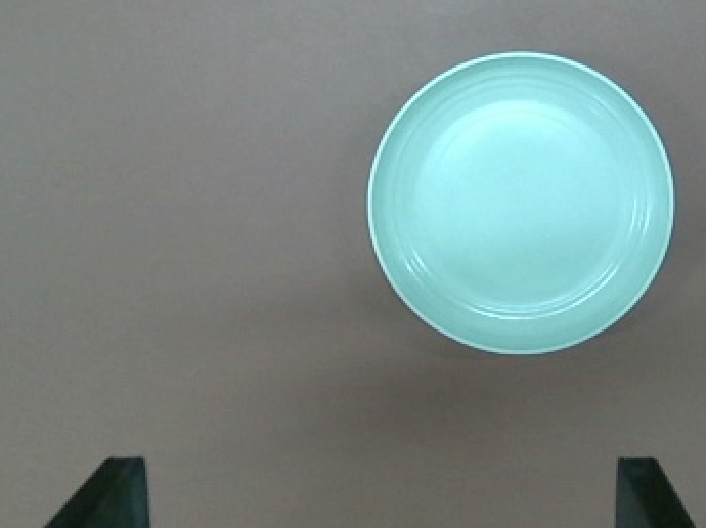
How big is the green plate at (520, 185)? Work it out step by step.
Physical span ≈ 19.5 cm
Edge pixels: (369, 203), (672, 203)
Span in pixels = 672 - 369 = 303 px
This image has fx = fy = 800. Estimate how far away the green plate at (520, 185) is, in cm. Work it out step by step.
Depth = focal length · physical span / span in pixels = 800 · 19.5 / 303 = 51.5 cm
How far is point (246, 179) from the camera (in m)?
0.544
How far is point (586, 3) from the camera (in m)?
0.526
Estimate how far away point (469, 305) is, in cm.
53.3
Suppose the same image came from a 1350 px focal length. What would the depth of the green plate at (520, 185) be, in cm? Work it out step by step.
Depth = focal length · physical span / span in pixels = 1350 · 19.5 / 303 = 86.9 cm
